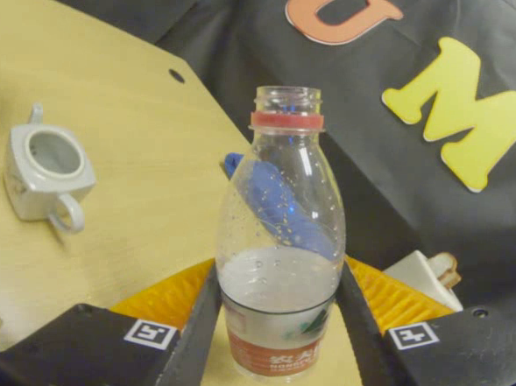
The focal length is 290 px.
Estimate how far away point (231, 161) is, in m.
0.47
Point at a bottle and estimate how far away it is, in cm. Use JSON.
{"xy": [279, 252], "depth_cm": 10.4}
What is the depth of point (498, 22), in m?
0.57
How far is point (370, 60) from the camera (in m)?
0.70
